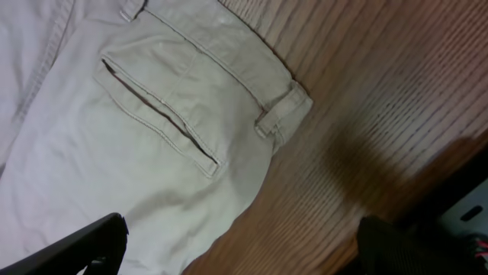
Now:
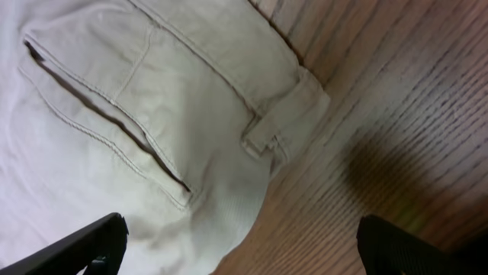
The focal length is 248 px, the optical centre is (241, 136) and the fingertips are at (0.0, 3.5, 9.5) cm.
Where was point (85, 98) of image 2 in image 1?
[144, 99]
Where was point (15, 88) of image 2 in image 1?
[85, 92]
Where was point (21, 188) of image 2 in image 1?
[76, 170]
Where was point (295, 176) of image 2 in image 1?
[289, 159]
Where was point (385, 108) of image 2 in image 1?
[350, 109]
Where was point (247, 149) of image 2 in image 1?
[258, 131]
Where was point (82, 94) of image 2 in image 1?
[141, 96]
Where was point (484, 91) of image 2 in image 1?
[411, 98]
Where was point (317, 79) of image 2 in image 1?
[304, 88]
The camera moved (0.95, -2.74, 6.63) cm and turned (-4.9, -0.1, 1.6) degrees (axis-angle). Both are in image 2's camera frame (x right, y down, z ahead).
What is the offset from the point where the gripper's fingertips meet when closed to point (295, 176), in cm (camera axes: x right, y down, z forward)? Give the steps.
Match in image 1: (289, 159)
Lens distortion: small
Without the rotation = (289, 159) rotated by (4.9, 0.1, -1.6) degrees = (290, 136)
Parallax in y = 136 - 176 = -40 px
Pixels from centre = 136 - 136 = 0 px
Depth = (focal length · move down - pixels from centre · move ahead) / parallax = (248 · (-2.74) - 0 · 6.63) / (-40) = (-679.52 - 0) / (-40) = -679.52 / (-40) = 17.0 cm
Right of the camera = (x - centre x) · depth / focal length = (295 - 241) · 17.0 / 248 = 3.7 cm
Down from the camera = (y - centre y) · depth / focal length = (176 - 136) · 17.0 / 248 = 2.7 cm
Offset = (right, down, depth) - fingertips = (3.7, 2.7, 17.0) - (0.0, 3.5, 9.5) = (3.7, -0.8, 7.5) cm
Between the fingers? no
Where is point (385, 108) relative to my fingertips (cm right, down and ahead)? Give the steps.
Match in image 1: (350, 109)
Lens distortion: small
Without the rotation = (350, 109) rotated by (4.9, 0.1, -1.6) degrees = (351, 84)
Parallax in x = 351 - 385 = -34 px
Pixels from centre = 351 - 241 = 110 px
Depth = (focal length · move right - pixels from centre · move ahead) / parallax = (248 · 0.95 - 110 · 6.63) / (-34) = (235.6 - 729.3) / (-34) = -493.7 / (-34) = 14.5 cm
Right of the camera = (x - centre x) · depth / focal length = (385 - 241) · 14.5 / 248 = 8.4 cm
Down from the camera = (y - centre y) · depth / focal length = (108 - 136) · 14.5 / 248 = -1.6 cm
Offset = (right, down, depth) - fingertips = (8.4, -1.6, 14.5) - (0.0, 3.5, 9.5) = (8.4, -5.1, 5.0) cm
Between the fingers? no
